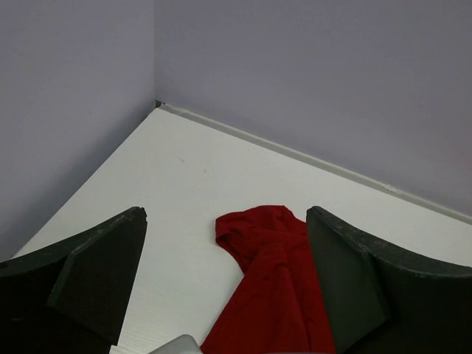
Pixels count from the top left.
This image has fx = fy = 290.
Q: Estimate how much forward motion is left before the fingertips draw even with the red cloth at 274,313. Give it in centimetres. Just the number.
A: 3.4
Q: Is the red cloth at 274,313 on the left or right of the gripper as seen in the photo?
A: right
